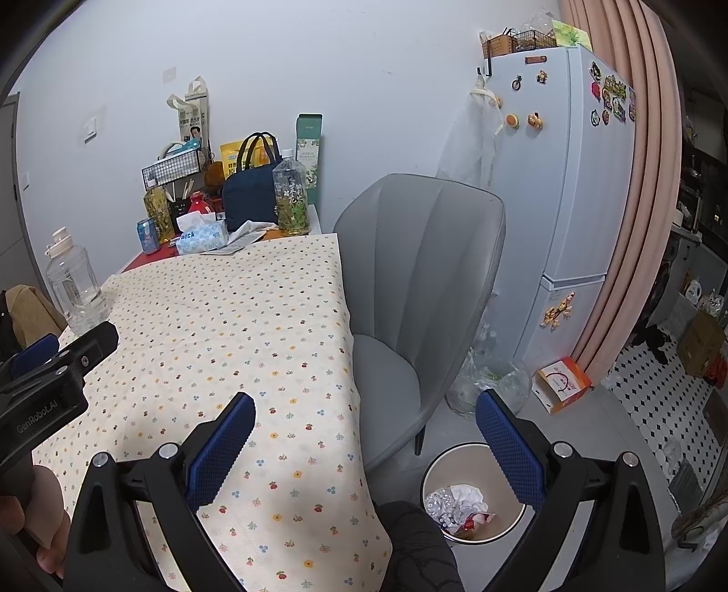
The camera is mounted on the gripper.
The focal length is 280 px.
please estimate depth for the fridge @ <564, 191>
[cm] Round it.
approximately 66 centimeters

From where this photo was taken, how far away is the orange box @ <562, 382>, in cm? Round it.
approximately 102 centimeters

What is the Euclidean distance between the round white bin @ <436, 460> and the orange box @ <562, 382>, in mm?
approximately 904 millimeters

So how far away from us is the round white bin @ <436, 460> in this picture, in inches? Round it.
approximately 21 inches

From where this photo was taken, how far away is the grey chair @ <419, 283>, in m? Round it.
approximately 0.66 meters

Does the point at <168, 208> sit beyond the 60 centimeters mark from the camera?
yes

